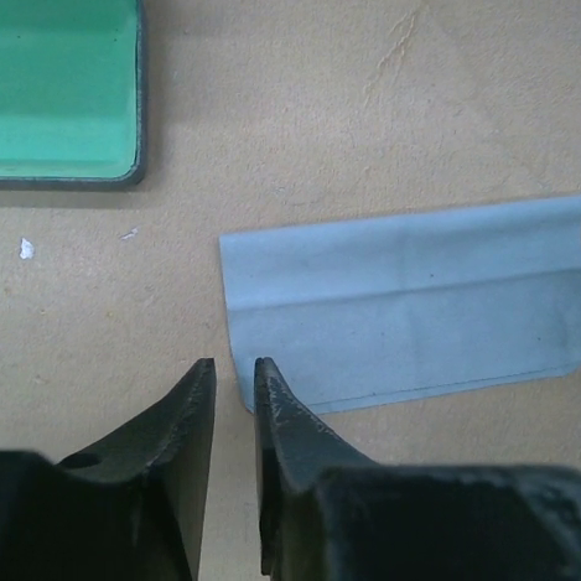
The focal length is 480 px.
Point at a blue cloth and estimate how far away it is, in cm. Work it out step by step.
Pixel: (404, 302)
Endpoints: (404, 214), (424, 396)
Span in pixels = sqrt((424 - 404)^2 + (396 - 214)^2) = 183 px
Actual span: about 6.8 cm
Depth = focal length * actual span / span in pixels = 480 * 6.8 / 183 = 17.8 cm
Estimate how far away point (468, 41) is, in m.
0.179
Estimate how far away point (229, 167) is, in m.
0.174
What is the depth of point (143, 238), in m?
0.172
